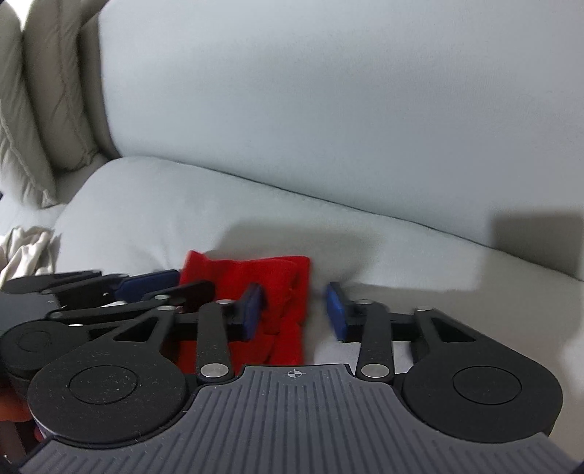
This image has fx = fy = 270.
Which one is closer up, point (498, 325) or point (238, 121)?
point (498, 325)
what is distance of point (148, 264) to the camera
193 millimetres
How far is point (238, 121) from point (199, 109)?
53 millimetres
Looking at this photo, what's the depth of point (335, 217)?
182 millimetres
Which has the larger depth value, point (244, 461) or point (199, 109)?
point (199, 109)
